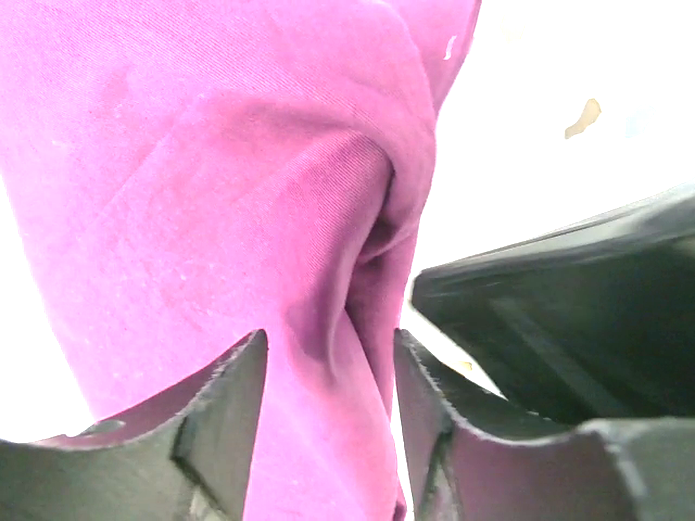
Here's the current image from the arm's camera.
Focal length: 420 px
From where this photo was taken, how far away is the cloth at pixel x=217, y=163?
The camera is 15 cm from the cloth at pixel x=217, y=163.
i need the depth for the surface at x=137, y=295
Its depth is about 18 cm.
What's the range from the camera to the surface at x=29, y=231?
About 18 cm from the camera.
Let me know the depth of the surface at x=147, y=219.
17 cm or so.
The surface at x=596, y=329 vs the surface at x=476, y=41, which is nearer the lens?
The surface at x=596, y=329 is closest.
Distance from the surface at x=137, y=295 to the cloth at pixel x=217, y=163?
8 cm or so.
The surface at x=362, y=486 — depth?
I'd estimate 19 cm.
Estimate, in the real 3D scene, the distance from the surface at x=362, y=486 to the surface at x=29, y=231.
approx 18 cm
